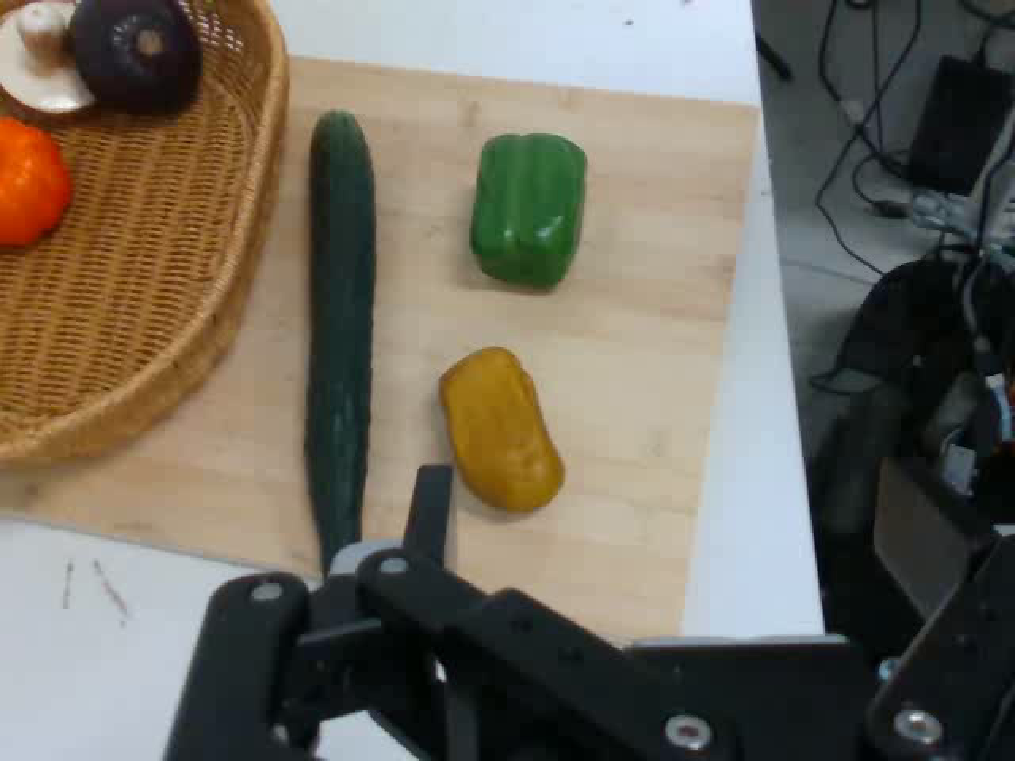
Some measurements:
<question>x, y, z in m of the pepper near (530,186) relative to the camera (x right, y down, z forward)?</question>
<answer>(0.012, -0.110, 0.547)</answer>
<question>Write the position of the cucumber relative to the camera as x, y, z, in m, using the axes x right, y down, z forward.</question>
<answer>(-0.100, -0.100, 0.582)</answer>
